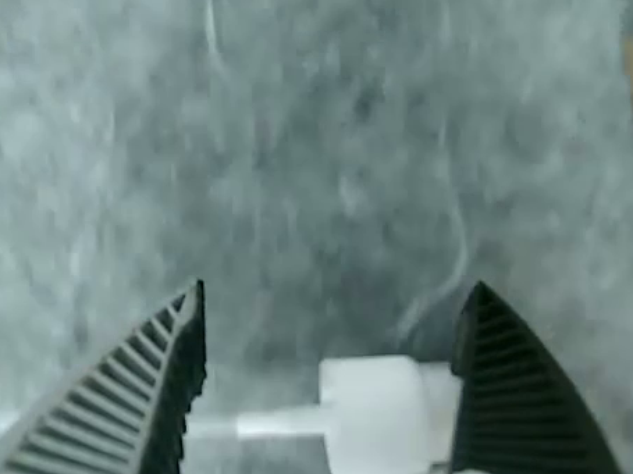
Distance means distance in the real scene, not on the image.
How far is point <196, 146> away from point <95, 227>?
2.6 cm
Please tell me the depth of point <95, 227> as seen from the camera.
12.1 cm
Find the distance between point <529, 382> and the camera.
10.1 cm
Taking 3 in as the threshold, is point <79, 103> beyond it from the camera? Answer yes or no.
Yes
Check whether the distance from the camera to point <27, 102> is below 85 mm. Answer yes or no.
No
